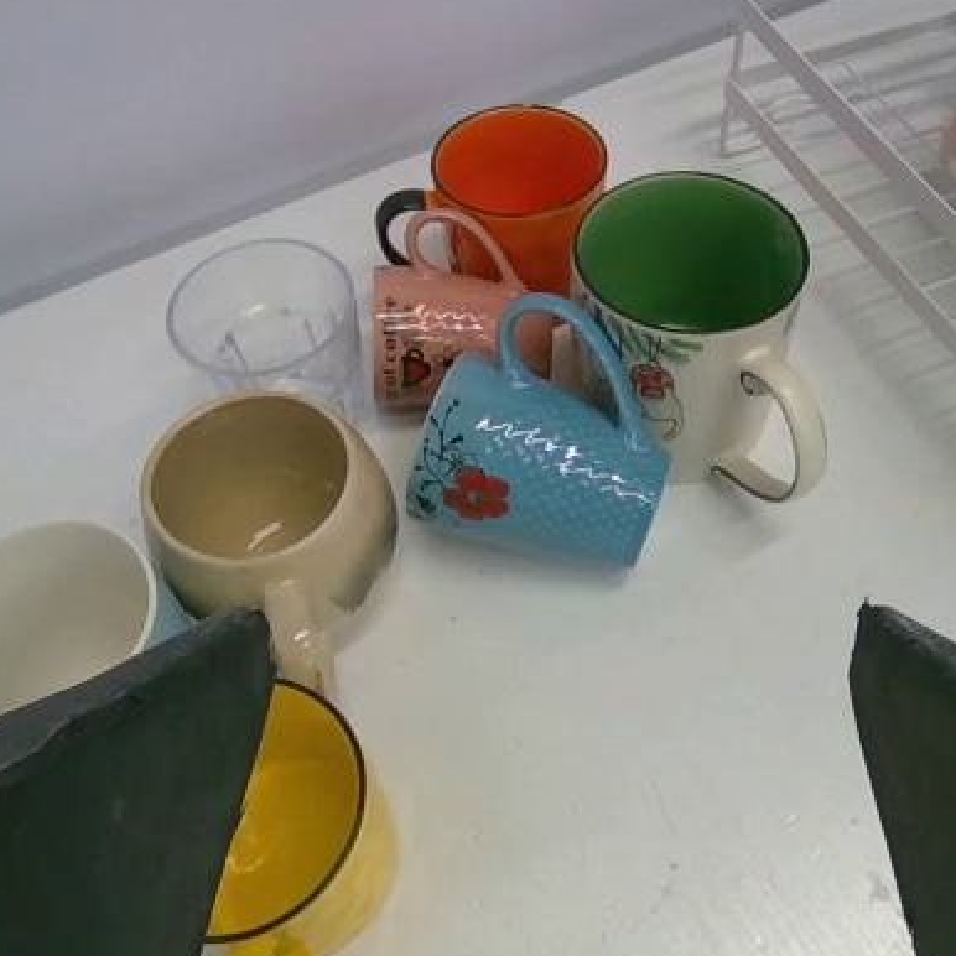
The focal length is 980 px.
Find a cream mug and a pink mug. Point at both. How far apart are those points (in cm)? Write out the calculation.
Cream mug: at (268, 504), depth ≈ 43.1 cm
Pink mug: at (439, 313), depth ≈ 46.3 cm
Gap in the image plane ≈ 11.6 cm
Depth gap = 46.3 - 43.1 = 3.2 cm
Straight-line distance = sqrt(gap in the image plane^2 + depth gap^2) = sqrt(11.6^2 + 3.2^2) = 12.0 cm
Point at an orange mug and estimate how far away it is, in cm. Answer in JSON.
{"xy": [521, 169], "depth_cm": 53.1}
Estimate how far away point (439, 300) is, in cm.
46.4
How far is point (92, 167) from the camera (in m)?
0.552
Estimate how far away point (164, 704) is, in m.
0.110
